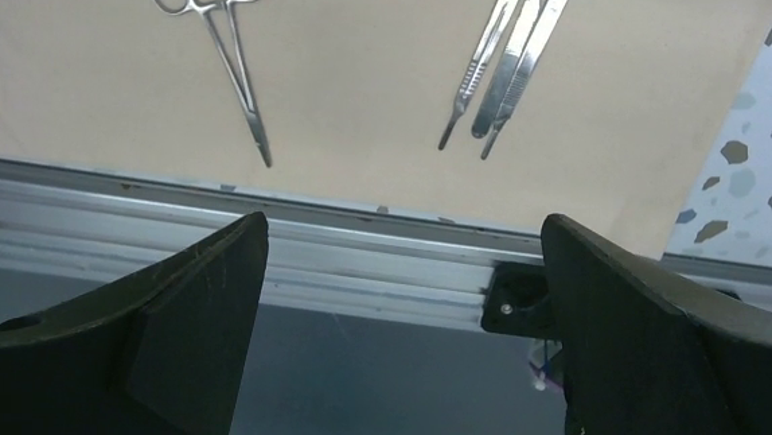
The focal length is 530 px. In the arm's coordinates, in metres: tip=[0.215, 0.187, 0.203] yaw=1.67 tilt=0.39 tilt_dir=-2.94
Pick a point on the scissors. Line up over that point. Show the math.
Scissors: pixel (226, 6)
Going straight down, the gripper lands at: (421, 42)
Gap right in the image ≈ -0.114 m
Gap up in the image ≈ 0.022 m
Image right, in the arm's axes = (cos(yaw), sin(yaw)) = (cos(1.67), sin(1.67)) = (-0.099, 0.995)
Image up, in the arm's axes = (-sin(yaw), cos(yaw)) = (-0.995, -0.099)
Move = gap right × image right + gap up × image up = -0.114 × (-0.099, 0.995) + 0.022 × (-0.995, -0.099) = (-0.011, -0.116) m
Target = tip + move = (0.215, 0.187) + (-0.011, -0.116) = (0.204, 0.071) m
Length of the move = √((-0.011)² + (-0.116)²) = 0.117 m
Lined up already (within 0.02 m)? 0.117 ≥ 0.02, so no
